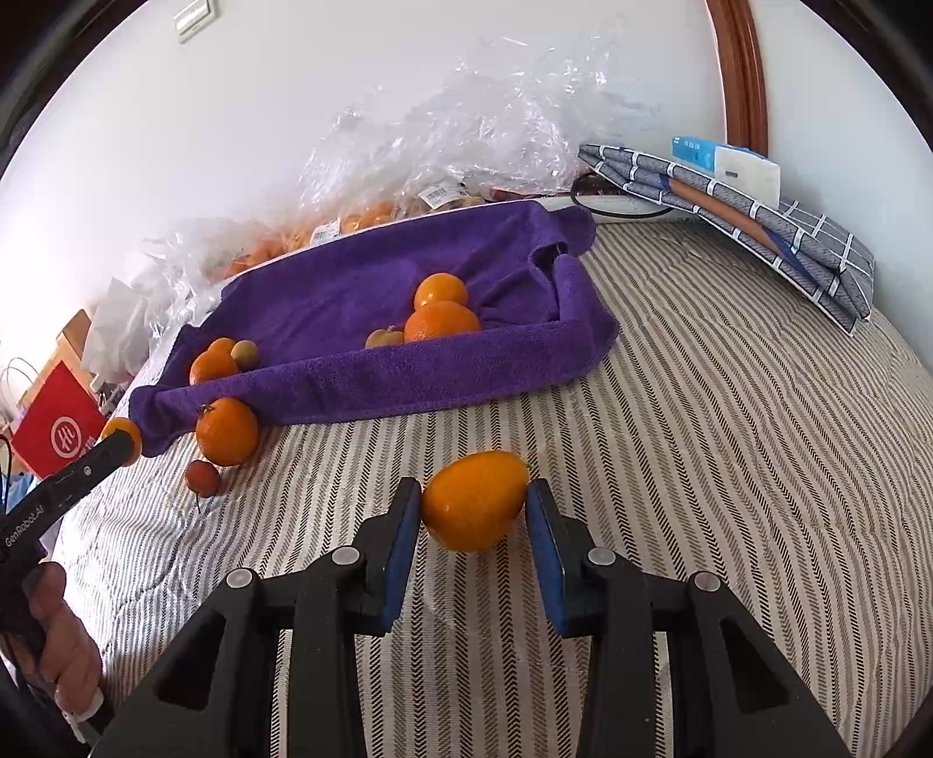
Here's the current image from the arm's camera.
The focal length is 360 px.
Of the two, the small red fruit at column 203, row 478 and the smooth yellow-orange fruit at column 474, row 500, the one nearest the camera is the smooth yellow-orange fruit.
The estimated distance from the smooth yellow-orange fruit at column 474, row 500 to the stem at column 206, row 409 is 17 cm.
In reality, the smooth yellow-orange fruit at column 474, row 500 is 3 cm wide.
